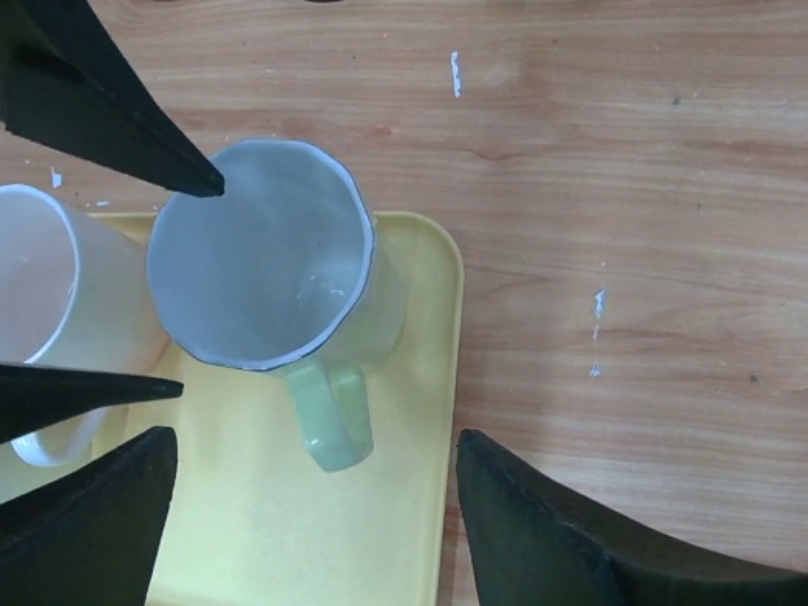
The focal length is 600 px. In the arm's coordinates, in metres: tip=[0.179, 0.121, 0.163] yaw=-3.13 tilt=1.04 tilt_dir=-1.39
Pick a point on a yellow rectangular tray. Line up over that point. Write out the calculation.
Yellow rectangular tray: pixel (294, 560)
Where the gripper would land: (410, 452)
Error right in the picture ~ -0.060 m
Error up in the picture ~ -0.054 m
Picture right, in the arm's axes = (cos(yaw), sin(yaw)) = (cos(-3.13), sin(-3.13)) = (-1.000, -0.012)
Picture up, in the arm's axes = (-sin(yaw), cos(yaw)) = (0.012, -1.000)
Move = error right * picture right + error up * picture up = -0.060 * (-1.000, -0.012) + (-0.054) * (0.012, -1.000) = (0.059, 0.055) m
New position = tip + move = (0.179, 0.121) + (0.059, 0.055) = (0.238, 0.176) m
Distance to move = sqrt(0.059**2 + 0.055**2) = 0.081 m
Lined up before the move (within 0.02 m)? 0.081 >= 0.02, so no
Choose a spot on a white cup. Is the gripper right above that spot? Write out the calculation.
White cup: pixel (33, 282)
Where the gripper would land: (410, 452)
Error right in the picture ~ -0.201 m
Error up in the picture ~ 0.092 m
Picture right, in the arm's axes = (cos(yaw), sin(yaw)) = (cos(-3.13), sin(-3.13)) = (-1.000, -0.012)
Picture up, in the arm's axes = (-sin(yaw), cos(yaw)) = (0.012, -1.000)
Move = error right * picture right + error up * picture up = -0.201 * (-1.000, -0.012) + 0.092 * (0.012, -1.000) = (0.202, -0.090) m
New position = tip + move = (0.179, 0.121) + (0.202, -0.090) = (0.381, 0.031) m
Distance to move = sqrt(0.202**2 + (-0.090)**2) = 0.221 m
Lined up (within 0.02 m)? 0.221 >= 0.02, so no
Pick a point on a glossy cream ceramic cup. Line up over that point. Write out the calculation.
Glossy cream ceramic cup: pixel (274, 282)
Where the gripper would land: (410, 452)
Error right in the picture ~ -0.056 m
Error up in the picture ~ 0.079 m
Picture right, in the arm's axes = (cos(yaw), sin(yaw)) = (cos(-3.13), sin(-3.13)) = (-1.000, -0.012)
Picture up, in the arm's axes = (-sin(yaw), cos(yaw)) = (0.012, -1.000)
Move = error right * picture right + error up * picture up = -0.056 * (-1.000, -0.012) + 0.079 * (0.012, -1.000) = (0.057, -0.078) m
New position = tip + move = (0.179, 0.121) + (0.057, -0.078) = (0.236, 0.043) m
Distance to move = sqrt(0.057**2 + (-0.078)**2) = 0.097 m
Lined up before the move (within 0.02 m)? 0.097 >= 0.02, so no
